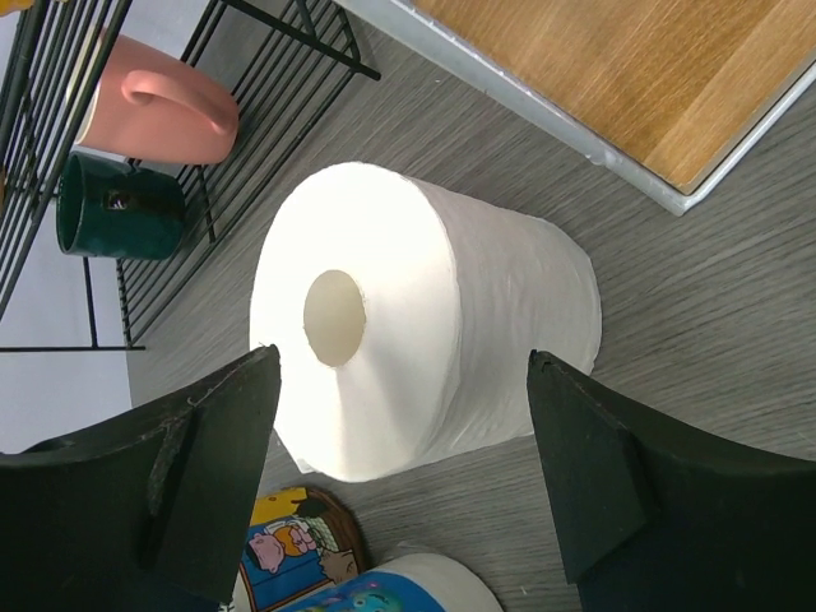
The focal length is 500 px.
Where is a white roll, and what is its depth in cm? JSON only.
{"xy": [406, 296], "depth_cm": 14.9}
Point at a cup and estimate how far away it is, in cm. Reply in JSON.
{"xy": [157, 109], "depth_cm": 33.8}
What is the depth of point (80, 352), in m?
0.61
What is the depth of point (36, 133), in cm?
34.0
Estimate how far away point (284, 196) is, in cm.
36.8
